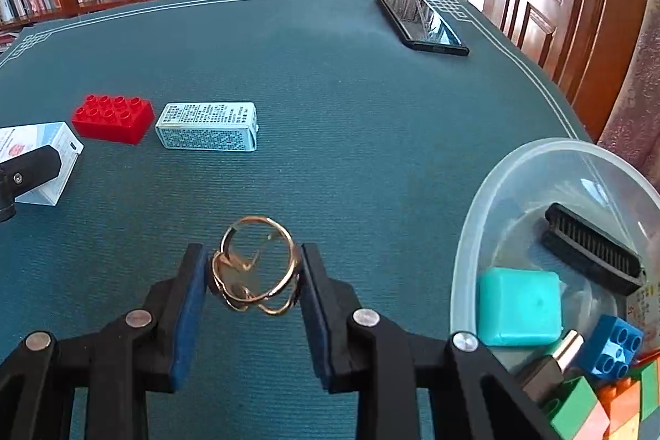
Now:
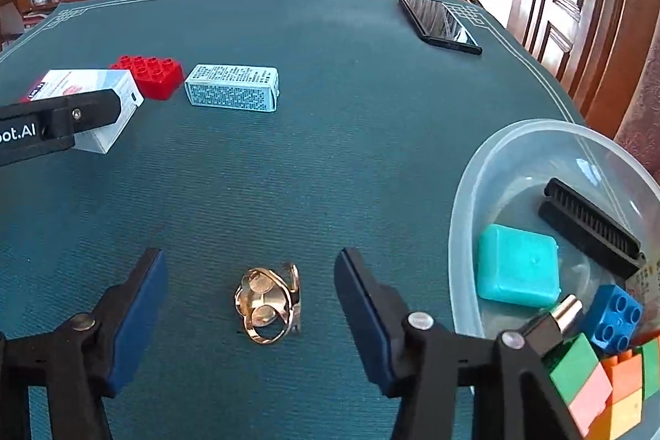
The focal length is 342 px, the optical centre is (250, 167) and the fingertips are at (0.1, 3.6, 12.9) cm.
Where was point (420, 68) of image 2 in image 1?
[406, 80]
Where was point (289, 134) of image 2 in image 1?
[273, 176]
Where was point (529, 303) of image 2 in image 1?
[529, 343]
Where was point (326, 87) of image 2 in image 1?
[309, 113]
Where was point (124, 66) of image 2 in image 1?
[91, 109]
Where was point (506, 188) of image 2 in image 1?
[508, 219]
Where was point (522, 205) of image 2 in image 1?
[523, 234]
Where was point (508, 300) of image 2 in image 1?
[509, 344]
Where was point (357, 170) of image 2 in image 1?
[349, 214]
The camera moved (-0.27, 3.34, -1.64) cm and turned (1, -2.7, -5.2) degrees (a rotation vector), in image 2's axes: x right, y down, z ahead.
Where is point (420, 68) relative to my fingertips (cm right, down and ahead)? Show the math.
Same point in image 1: (406, 80)
Lens distortion: too large to triangulate
Depth ~ 27.8 cm
Right of the camera ~ 15.7 cm
Down from the camera ~ -9.1 cm
From the fingertips = (right, down, depth) - fingertips = (15.7, -9.1, 27.8) - (0.1, 3.6, 12.9) = (15.6, -12.7, 14.9) cm
Would closing now pinch that exact spot? no
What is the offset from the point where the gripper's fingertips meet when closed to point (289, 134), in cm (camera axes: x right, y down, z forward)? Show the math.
Same point in image 1: (273, 176)
Lens distortion: small
Corrected for the turn = (273, 176) rotated by (-1, 2.7, 5.2) degrees = (288, 185)
Disparity in y = 185 - 134 = 51 px
Pixels from centre = 185 - 167 = 18 px
Depth = (focal length * move down - pixels from centre * move ahead) / disparity = (342 * 3.34 - 18 * (-1.64)) / 51 = (1142.28 - (-29.52)) / 51 = 1171.8 / 51 = 23.0 cm
Right of the camera = (x - centre x) * depth / focal length = (289 - 250) * 23.0 / 342 = 2.6 cm
Down from the camera = (y - centre y) * depth / focal length = (134 - 167) * 23.0 / 342 = -2.2 cm
From the fingertips = (right, down, depth) - fingertips = (2.6, -2.2, 23.0) - (0.1, 3.6, 12.9) = (2.5, -5.8, 10.1) cm
Would closing now pinch that exact spot? no
